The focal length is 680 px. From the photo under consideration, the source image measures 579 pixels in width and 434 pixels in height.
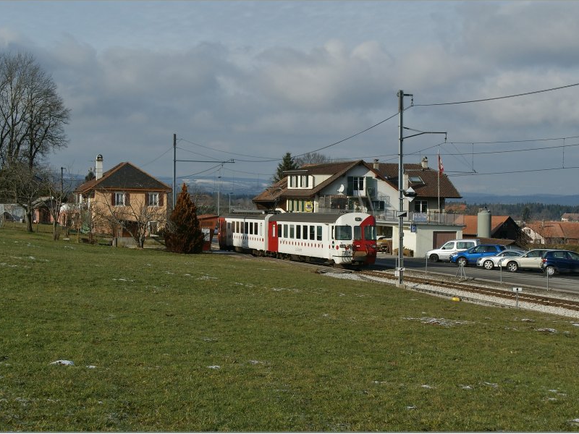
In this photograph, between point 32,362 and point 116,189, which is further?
point 116,189

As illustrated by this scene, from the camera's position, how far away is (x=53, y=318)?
14.5 meters

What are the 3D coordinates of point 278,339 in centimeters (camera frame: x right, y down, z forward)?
(-23, 249, 1385)

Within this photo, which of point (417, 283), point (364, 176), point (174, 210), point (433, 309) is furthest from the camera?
point (364, 176)

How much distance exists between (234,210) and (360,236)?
2440 cm

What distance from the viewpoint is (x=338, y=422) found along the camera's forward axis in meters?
8.43

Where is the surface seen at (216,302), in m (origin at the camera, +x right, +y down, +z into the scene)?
(-2.04, 2.39, 19.04)

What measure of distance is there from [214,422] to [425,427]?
102 inches

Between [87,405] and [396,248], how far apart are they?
5012 centimetres

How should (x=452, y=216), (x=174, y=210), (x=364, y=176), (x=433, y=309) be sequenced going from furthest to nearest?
(x=364, y=176) > (x=452, y=216) > (x=174, y=210) > (x=433, y=309)

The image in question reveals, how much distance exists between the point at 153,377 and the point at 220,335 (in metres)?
3.79

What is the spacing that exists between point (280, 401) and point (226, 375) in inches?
65.5

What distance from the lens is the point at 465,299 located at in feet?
83.8

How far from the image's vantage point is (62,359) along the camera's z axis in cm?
1117

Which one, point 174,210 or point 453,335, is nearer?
point 453,335

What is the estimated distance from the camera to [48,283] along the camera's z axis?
65.1 feet

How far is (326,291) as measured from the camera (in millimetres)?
24121

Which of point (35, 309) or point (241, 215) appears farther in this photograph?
point (241, 215)

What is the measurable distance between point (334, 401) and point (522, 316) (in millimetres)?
12532

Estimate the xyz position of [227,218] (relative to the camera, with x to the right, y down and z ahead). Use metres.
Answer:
(-4.98, 0.09, 54.98)

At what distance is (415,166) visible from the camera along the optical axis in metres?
75.3

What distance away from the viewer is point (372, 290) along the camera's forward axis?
1031 inches

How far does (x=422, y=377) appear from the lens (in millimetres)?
11035
